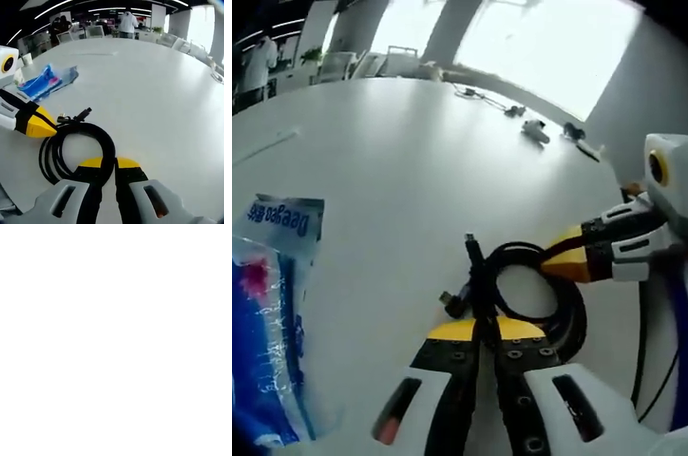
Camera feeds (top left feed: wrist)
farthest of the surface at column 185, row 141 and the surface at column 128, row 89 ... the surface at column 128, row 89
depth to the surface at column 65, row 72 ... 28 cm
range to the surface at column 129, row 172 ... 7 cm
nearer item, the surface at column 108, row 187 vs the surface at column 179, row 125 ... the surface at column 108, row 187
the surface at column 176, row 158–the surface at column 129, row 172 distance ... 10 cm
